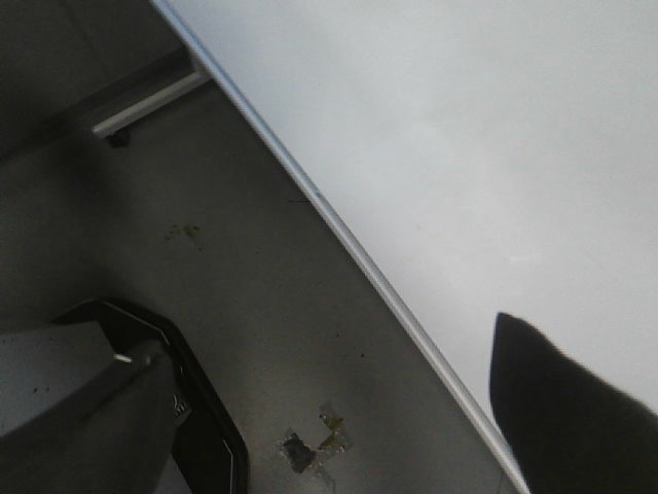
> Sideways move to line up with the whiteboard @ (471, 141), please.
97 millimetres to the right
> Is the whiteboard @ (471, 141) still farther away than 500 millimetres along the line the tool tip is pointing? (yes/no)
No
